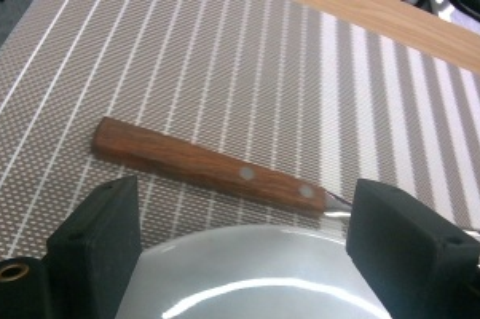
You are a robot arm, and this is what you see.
the brown handle grasp width: 0.014 meters
the brown handle span: 0.099 meters
more remote of the brown handle and the white plate: the brown handle
